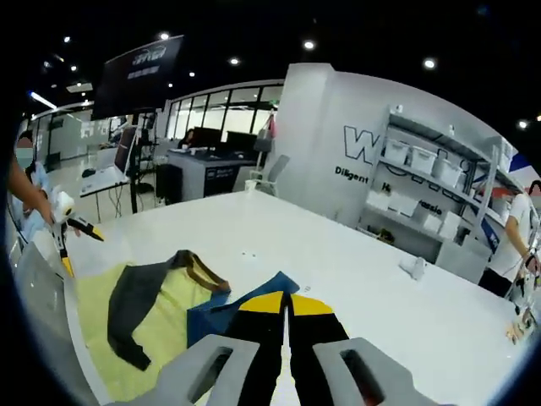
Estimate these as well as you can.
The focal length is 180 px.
**Question:** How far off is pixel (282, 134) from whoever took this picture?
**Answer:** It's roughly 257 centimeters from the lens.

**Question:** How distant is pixel (414, 123) from pixel (332, 129)?
**Answer:** I get 126 centimeters.

**Question:** Depth estimate for pixel (332, 129), please.
**Answer:** It's about 239 centimeters away.

